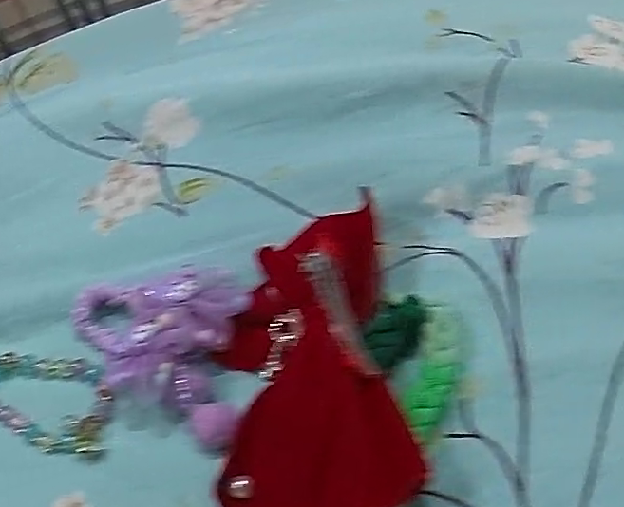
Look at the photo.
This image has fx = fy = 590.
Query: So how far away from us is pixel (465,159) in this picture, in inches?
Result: around 9.0 inches
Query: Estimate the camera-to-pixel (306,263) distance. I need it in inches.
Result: around 8.0 inches
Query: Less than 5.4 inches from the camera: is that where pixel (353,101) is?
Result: no
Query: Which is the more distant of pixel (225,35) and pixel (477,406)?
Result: pixel (225,35)
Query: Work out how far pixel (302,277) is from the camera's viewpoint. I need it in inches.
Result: around 8.0 inches
